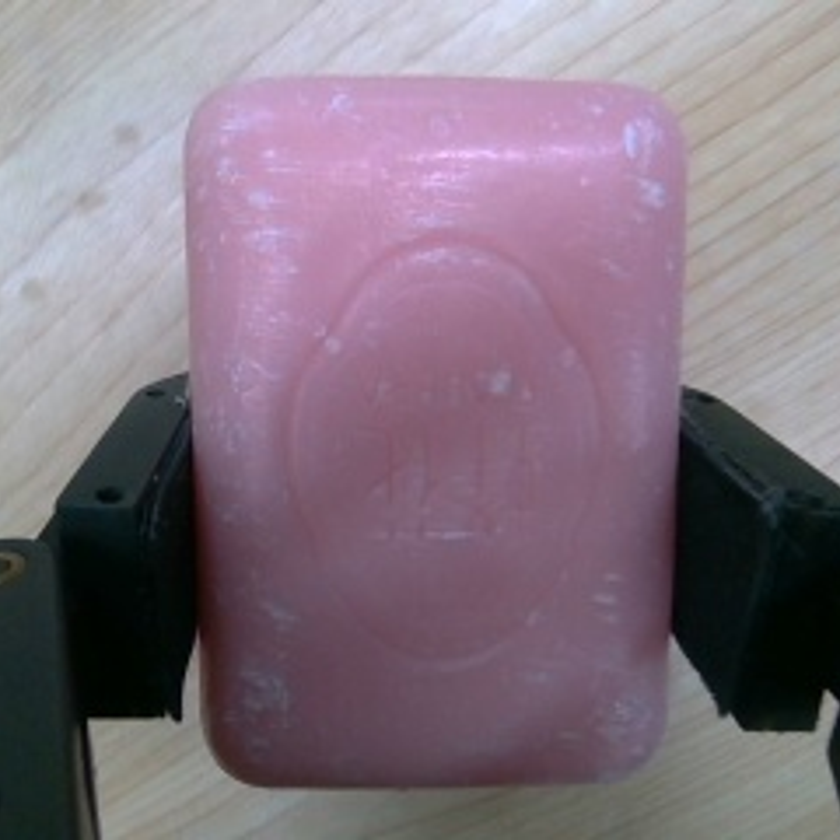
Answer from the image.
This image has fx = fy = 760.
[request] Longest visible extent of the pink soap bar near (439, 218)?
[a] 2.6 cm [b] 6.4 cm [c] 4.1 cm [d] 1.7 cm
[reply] [b]
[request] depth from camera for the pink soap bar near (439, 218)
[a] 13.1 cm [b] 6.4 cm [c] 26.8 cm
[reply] [b]
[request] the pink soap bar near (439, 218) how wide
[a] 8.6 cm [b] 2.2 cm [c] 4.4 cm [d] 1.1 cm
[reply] [c]
